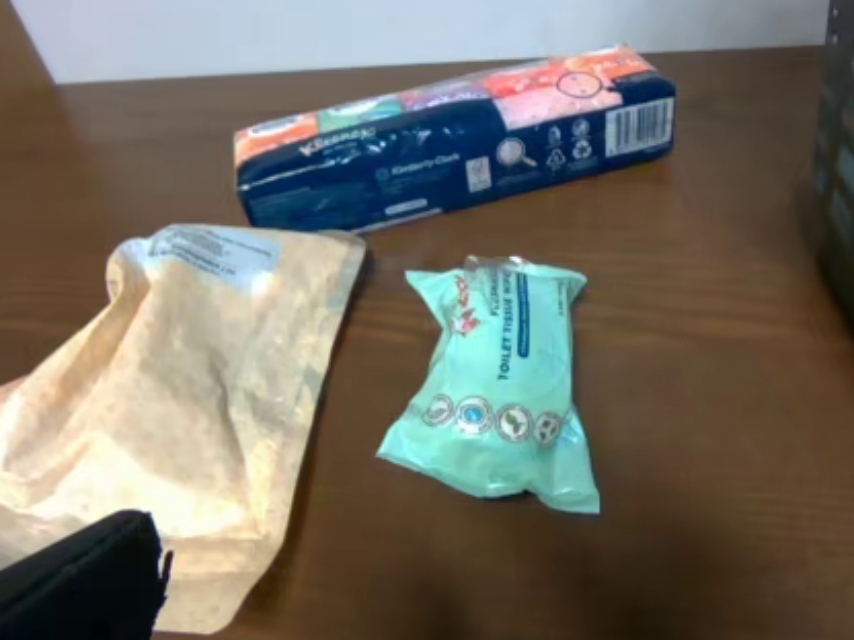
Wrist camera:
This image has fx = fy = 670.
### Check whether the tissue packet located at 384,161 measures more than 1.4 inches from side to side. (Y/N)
Y.

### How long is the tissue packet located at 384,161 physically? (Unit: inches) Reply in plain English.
around 10 inches

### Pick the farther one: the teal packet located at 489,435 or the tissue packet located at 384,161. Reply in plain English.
The farther one is the tissue packet.

